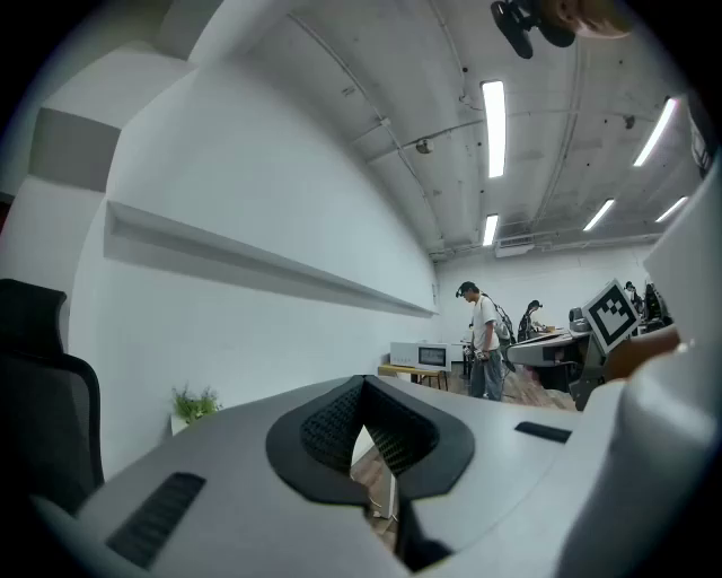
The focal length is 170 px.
How far does the surface at 349,352 lie from the point of view of this shot (cm)? Tell me briefly. -> The camera depth at the surface at 349,352 is 136.4 centimeters.
how far away is the surface at 496,270 from the camera in this shot
Report lengths in cm. Answer in a sentence. -> The image puts the surface at 496,270 at a depth of 408.6 centimeters.
Between the surface at 443,362 and the surface at 299,338, what's the distance (cm)? Answer in a sentence. -> The vector from the surface at 443,362 to the surface at 299,338 has a length of 123.6 centimeters.
